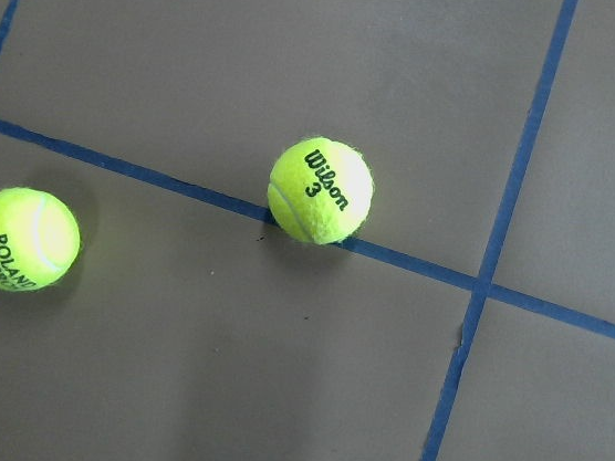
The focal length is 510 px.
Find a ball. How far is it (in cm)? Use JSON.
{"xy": [22, 231], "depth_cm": 31.6}
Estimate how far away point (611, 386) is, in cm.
34.8
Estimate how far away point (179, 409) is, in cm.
35.9
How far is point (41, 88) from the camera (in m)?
0.39
